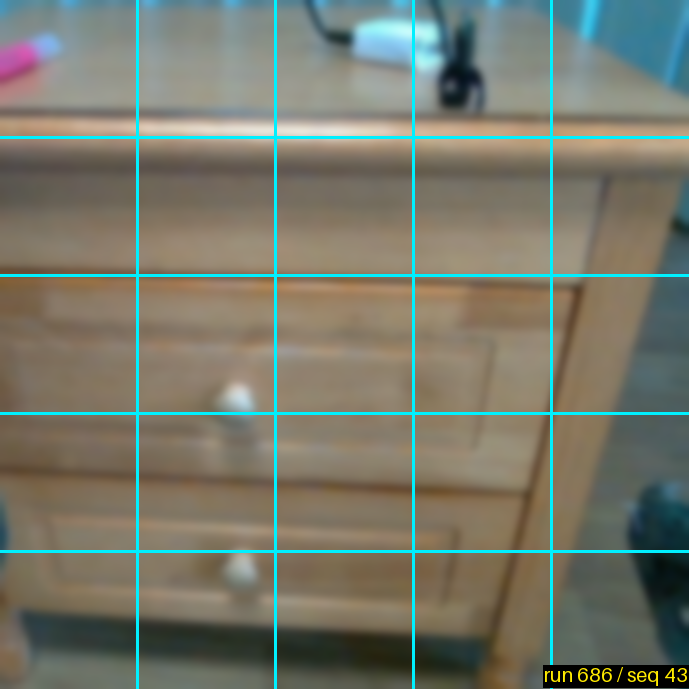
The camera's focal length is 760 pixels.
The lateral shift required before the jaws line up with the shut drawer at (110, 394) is 3.6 inches to the left.
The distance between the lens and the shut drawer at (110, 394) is 18.5 inches.
